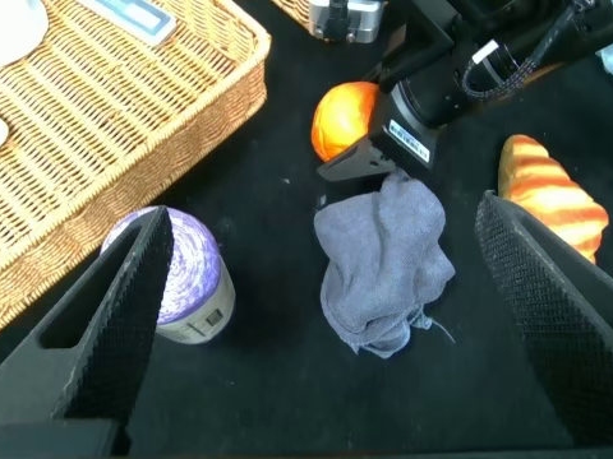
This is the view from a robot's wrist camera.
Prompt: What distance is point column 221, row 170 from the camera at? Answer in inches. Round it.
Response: 14 in

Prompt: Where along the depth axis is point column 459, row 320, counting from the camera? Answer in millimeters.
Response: 326 mm

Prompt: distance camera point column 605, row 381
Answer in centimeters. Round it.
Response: 7 cm

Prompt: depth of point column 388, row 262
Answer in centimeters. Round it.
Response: 28 cm

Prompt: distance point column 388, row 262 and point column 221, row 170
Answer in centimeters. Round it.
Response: 16 cm

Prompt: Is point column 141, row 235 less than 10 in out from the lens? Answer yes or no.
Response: yes

